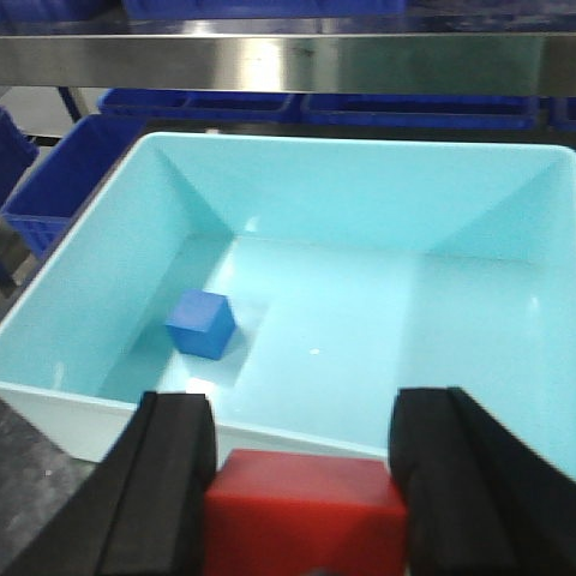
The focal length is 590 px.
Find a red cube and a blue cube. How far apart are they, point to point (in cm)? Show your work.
Red cube: pixel (307, 511), depth ≈ 9.4 cm
Blue cube: pixel (201, 323), depth ≈ 40.8 cm
Difference in the image plane ≈ 6.9 cm
Depth difference = 40.8 - 9.4 = 31.4 cm
Distance = √(difference in the image plane² + depth difference²) = √(6.9² + 31.4²) = 32.1 cm
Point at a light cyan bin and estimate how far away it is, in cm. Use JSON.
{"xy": [36, 389], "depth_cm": 30.6}
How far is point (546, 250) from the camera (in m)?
0.427
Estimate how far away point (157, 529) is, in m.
0.075
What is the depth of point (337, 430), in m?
0.378
